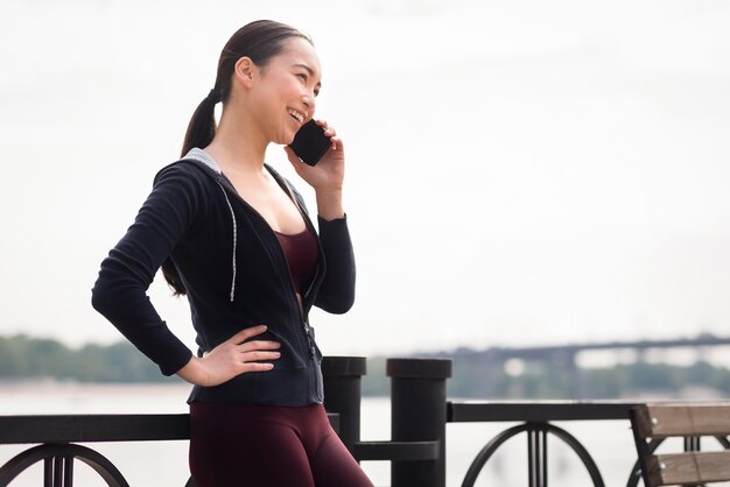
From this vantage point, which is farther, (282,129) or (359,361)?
(359,361)

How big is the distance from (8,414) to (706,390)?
222 feet

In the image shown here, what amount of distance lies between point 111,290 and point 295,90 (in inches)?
24.9

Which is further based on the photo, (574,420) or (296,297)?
(574,420)

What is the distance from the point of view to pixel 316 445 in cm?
233

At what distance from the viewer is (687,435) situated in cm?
322

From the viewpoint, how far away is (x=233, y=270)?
2246 millimetres

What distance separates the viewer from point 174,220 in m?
2.17

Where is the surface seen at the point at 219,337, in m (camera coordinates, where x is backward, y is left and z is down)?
(-2.31, 0.30, 0.20)

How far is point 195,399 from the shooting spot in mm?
2338

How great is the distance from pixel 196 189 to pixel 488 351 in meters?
42.6

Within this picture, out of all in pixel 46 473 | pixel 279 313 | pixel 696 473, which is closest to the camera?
pixel 279 313

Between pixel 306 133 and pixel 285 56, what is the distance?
0.23 m

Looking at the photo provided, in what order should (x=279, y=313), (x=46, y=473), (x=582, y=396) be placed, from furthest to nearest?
(x=582, y=396) → (x=46, y=473) → (x=279, y=313)

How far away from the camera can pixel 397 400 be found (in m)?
3.59

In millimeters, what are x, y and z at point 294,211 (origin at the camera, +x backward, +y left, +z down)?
(-2469, 157, -71)

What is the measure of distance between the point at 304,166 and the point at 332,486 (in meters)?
0.76

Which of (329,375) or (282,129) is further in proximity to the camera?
(329,375)

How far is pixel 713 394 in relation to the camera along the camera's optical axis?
68062 millimetres

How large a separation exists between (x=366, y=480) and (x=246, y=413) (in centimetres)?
29

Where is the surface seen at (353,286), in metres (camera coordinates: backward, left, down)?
(-2.57, 0.03, 0.10)

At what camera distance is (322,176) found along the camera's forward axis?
2590mm

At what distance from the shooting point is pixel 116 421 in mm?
2699
